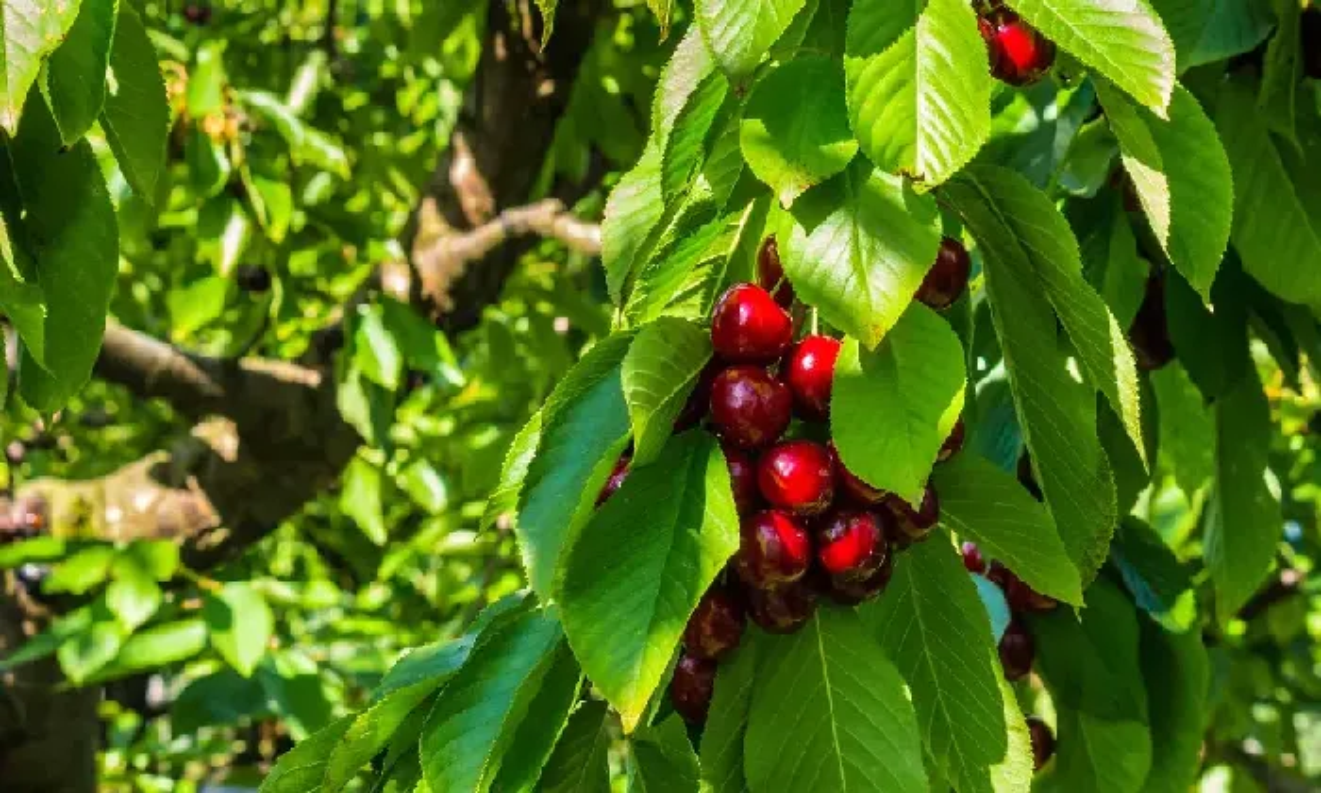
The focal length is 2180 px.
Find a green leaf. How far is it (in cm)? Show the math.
Position in the image: (1042, 354)
Edge pixels: (1001, 172), (1103, 561)
Size in pixels = sqrt((1103 - 1001)**2 + (561 - 172)**2) = 402 px
Real size ~ 11.9 cm
Depth = focal length * real size / size in pixels = 2180 * 11.9 / 402 = 64.5 cm
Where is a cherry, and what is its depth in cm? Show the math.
Position in the image: (812, 374)
Edge pixels: (808, 418), (816, 337)
Size in pixels = sqrt((816 - 808)**2 + (418 - 337)**2) = 81 px
Real size ~ 2.3 cm
Depth = focal length * real size / size in pixels = 2180 * 2.3 / 81 = 61.9 cm
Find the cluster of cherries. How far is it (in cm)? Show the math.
Position in the image: (791, 474)
Edge pixels: (701, 720), (772, 236)
Size in pixels = sqrt((772 - 701)**2 + (720 - 236)**2) = 489 px
Real size ~ 13.7 cm
Depth = focal length * real size / size in pixels = 2180 * 13.7 / 489 = 61.1 cm
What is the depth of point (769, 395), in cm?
60.0
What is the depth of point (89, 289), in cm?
71.9
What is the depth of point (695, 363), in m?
0.606
